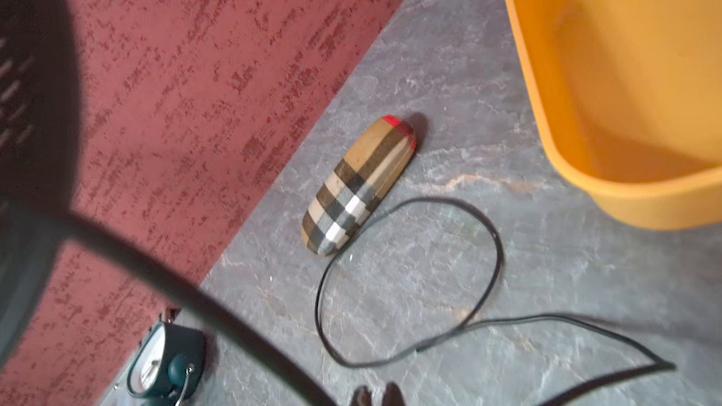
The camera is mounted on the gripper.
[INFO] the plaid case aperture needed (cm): 6.0
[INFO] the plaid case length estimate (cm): 15.6
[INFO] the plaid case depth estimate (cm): 36.0
